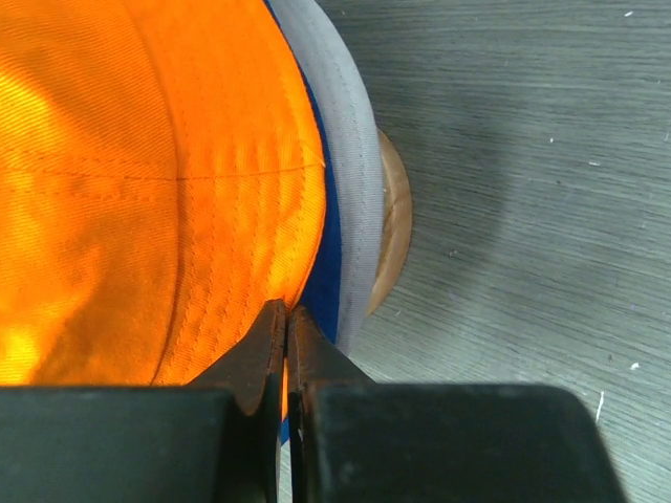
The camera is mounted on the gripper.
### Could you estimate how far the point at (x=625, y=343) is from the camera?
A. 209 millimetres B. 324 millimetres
A. 209 millimetres

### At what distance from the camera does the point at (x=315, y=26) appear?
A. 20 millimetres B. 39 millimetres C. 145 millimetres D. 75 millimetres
C. 145 millimetres

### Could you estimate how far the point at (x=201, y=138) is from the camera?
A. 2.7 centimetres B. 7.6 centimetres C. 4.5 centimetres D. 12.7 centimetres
D. 12.7 centimetres

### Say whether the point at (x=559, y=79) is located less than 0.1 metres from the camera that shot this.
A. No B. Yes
A. No

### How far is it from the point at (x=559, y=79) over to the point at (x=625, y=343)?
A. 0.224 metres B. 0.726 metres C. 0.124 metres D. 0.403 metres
C. 0.124 metres

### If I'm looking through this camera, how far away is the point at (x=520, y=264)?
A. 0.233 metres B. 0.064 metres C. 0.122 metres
A. 0.233 metres

